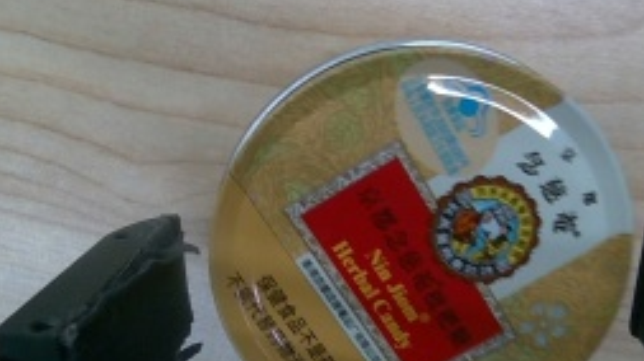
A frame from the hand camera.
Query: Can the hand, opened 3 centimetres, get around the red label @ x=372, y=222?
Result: yes
